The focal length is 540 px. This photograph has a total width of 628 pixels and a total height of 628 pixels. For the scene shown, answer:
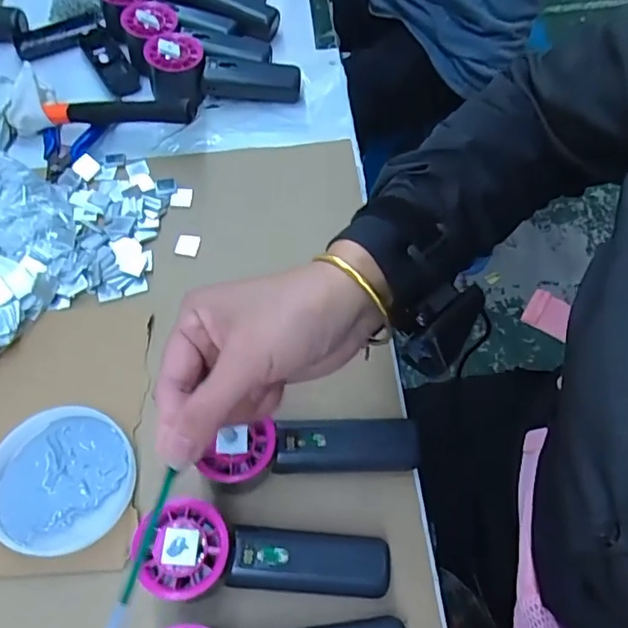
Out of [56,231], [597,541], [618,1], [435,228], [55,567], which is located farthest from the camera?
[618,1]

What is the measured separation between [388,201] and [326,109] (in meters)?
0.303

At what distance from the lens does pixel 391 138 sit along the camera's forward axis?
1.054 metres

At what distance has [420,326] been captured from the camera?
33.4cm

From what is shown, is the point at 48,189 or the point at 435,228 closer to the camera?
the point at 435,228

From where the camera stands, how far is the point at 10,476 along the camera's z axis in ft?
1.235

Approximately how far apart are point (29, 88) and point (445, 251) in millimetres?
472

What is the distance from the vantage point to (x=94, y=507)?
0.374m

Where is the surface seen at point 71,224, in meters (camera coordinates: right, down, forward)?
(-0.218, -0.080, 0.487)

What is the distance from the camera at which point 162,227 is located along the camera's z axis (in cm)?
50.7

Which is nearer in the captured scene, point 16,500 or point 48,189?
point 16,500

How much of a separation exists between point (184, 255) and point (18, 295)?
14.1 centimetres

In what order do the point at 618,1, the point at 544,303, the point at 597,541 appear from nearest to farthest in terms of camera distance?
the point at 597,541 → the point at 544,303 → the point at 618,1

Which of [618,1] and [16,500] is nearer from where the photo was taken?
[16,500]

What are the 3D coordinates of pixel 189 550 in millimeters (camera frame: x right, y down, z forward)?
(-75, 143, 319)

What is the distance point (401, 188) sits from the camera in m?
0.327

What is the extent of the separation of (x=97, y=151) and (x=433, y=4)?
0.576m

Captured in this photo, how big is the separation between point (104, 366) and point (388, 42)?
0.740m

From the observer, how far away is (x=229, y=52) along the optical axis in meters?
0.597

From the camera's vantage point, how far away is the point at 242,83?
0.579 meters

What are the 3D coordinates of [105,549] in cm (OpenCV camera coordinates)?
(-14.3, 16.1, 36.2)

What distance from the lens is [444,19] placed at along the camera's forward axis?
85.2 cm

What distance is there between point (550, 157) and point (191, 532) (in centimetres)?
32.4
